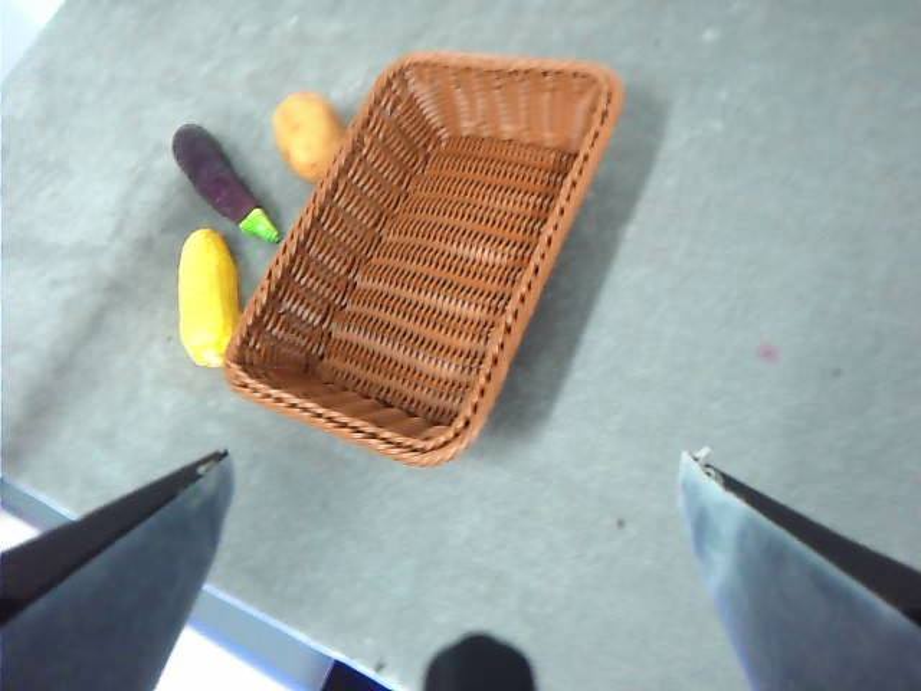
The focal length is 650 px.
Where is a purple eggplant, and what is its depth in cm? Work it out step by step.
Position in the image: (203, 161)
Endpoints: (207, 199), (239, 177)
Span in pixels = sqrt((239 - 207)^2 + (199 - 177)^2) = 39 px
Real span: about 3.3 cm
Depth = focal length * real span / span in pixels = 650 * 3.3 / 39 = 55.0 cm
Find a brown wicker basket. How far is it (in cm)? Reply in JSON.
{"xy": [389, 313], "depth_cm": 46.9}
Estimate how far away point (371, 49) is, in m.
0.614
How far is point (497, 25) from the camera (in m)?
0.574
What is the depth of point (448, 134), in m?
0.526
